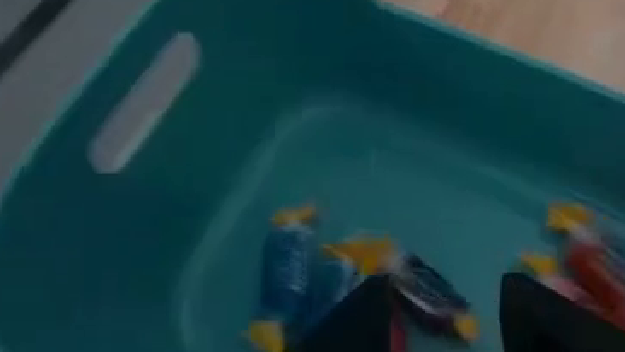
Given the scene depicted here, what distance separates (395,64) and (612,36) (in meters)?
0.108

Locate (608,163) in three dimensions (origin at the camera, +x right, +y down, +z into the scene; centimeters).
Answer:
(9.9, -0.5, 17.4)

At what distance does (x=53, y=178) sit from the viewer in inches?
5.53

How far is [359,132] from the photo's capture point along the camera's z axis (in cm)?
21.6

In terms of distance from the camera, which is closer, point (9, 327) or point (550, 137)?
point (9, 327)

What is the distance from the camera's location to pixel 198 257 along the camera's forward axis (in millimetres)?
197

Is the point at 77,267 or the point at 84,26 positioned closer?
the point at 77,267

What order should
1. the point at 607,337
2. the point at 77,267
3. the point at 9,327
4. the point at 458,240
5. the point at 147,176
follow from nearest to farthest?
the point at 607,337 → the point at 9,327 → the point at 77,267 → the point at 147,176 → the point at 458,240

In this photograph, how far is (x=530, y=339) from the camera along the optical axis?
0.082 m

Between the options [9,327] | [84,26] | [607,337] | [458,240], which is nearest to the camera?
[607,337]

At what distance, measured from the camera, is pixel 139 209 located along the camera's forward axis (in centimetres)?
16.8

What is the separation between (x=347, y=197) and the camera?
0.206m

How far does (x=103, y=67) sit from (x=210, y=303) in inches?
3.35

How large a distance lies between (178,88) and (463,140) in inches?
4.00

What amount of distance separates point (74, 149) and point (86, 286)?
0.035 meters

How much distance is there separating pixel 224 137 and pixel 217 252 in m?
0.041

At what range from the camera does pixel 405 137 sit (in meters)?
0.212

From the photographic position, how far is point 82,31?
134.3 cm

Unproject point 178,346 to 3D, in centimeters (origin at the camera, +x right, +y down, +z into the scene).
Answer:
(-4.3, 5.5, 18.4)

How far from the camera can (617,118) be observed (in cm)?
16.0

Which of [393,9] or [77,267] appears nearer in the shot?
[77,267]

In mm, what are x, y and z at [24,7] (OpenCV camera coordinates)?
(-629, -370, 1332)
